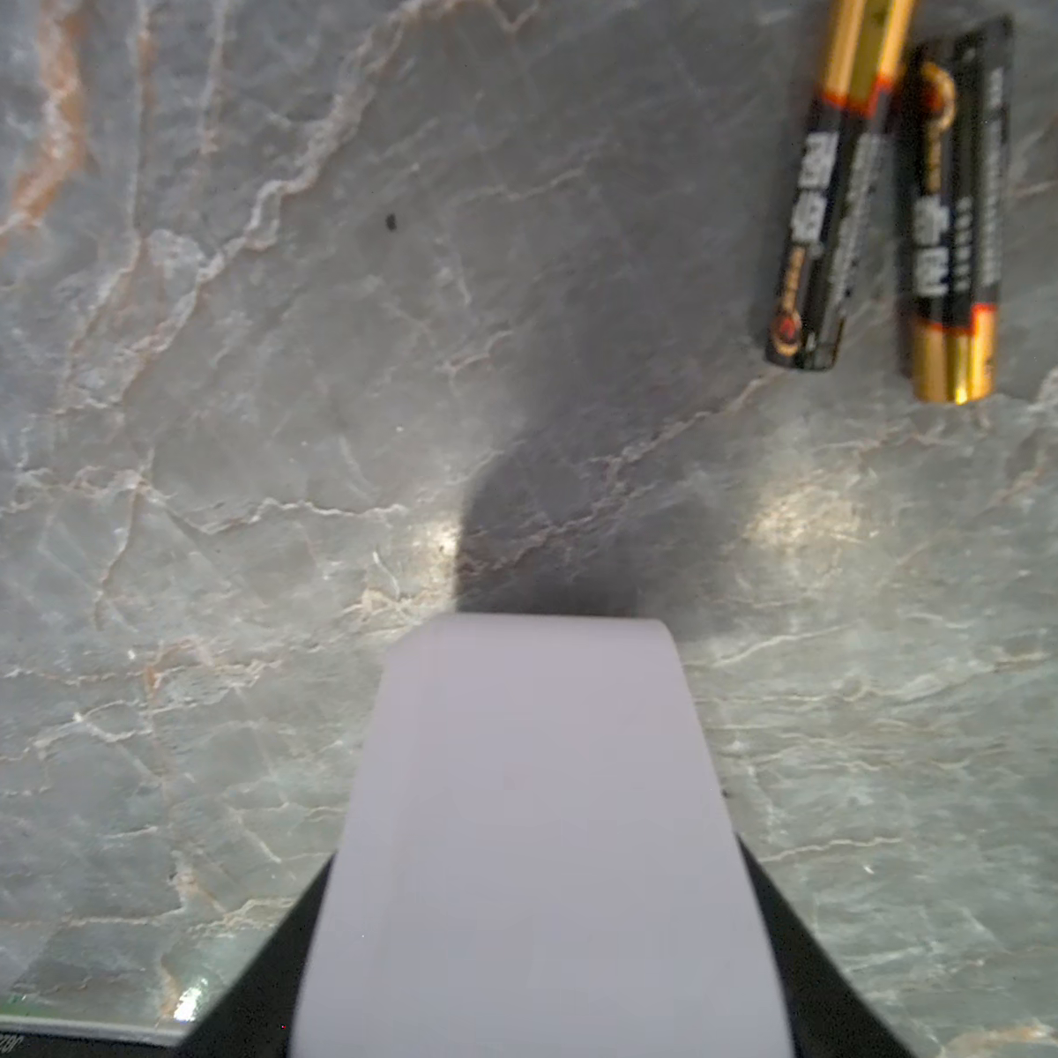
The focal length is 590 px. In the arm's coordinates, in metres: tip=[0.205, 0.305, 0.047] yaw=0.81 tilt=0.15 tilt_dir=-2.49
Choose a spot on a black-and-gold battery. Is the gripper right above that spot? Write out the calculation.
Black-and-gold battery: at (870, 53)
Spot straight below the gripper: (567, 683)
Error right in the picture ≈ 0.036 m
Error up in the picture ≈ 0.103 m
Picture right, in the arm's axes = (cos(yaw), sin(yaw)) = (cos(0.81), sin(0.81)) = (0.689, 0.724)
Picture up, in the arm's axes = (-sin(yaw), cos(yaw)) = (-0.724, 0.689)
Move = error right * picture right + error up * picture up = 0.036 * (0.689, 0.724) + 0.103 * (-0.724, 0.689) = (-0.050, 0.097) m
Target = tip + move = (0.205, 0.305) + (-0.050, 0.097) = (0.155, 0.402) m
Length of the move = sqrt((-0.050)^2 + 0.097^2) = 0.109 m
Lined up (within 0.02 m)? 0.109 >= 0.02, so no
